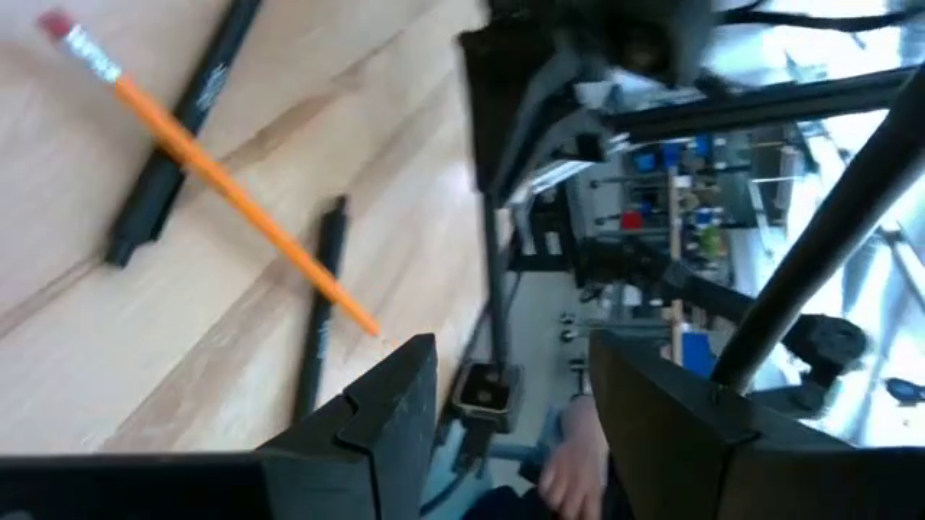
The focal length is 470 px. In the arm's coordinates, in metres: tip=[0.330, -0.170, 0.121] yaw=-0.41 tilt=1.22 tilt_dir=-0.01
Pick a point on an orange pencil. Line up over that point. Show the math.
Orange pencil: at (178, 142)
Where the gripper would land: (150, 326)
Error right in the picture ~ 0.001 m
Error up in the picture ~ 0.061 m
Picture right, in the arm's axes = (cos(yaw), sin(yaw)) = (cos(-0.41), sin(-0.41)) = (0.917, -0.399)
Picture up, in the arm's axes = (-sin(yaw), cos(yaw)) = (0.399, 0.917)
Move = error right * picture right + error up * picture up = 0.001 * (0.917, -0.399) + 0.061 * (0.399, 0.917) = (0.025, 0.056) m
Goal = tip + move = (0.330, -0.170) + (0.025, 0.056) = (0.355, -0.114) m
Length of the move = sqrt(0.025**2 + 0.056**2) = 0.061 m
Already lined up (within 0.02 m)? 0.061 >= 0.02, so no
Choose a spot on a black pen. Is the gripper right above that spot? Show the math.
Black pen: at (136, 230)
Where the gripper would land: (150, 326)
Error right in the picture ~ -0.008 m
Error up in the picture ~ 0.031 m
Picture right, in the arm's axes = (cos(yaw), sin(yaw)) = (cos(-0.41), sin(-0.41)) = (0.917, -0.399)
Picture up, in the arm's axes = (-sin(yaw), cos(yaw)) = (0.399, 0.917)
Move = error right * picture right + error up * picture up = -0.008 * (0.917, -0.399) + 0.031 * (0.399, 0.917) = (0.005, 0.032) m
Goal = tip + move = (0.330, -0.170) + (0.005, 0.032) = (0.335, -0.138) m
Length of the move = sqrt(0.005**2 + 0.032**2) = 0.032 m
Lined up (within 0.02 m)? 0.032 >= 0.02, so no
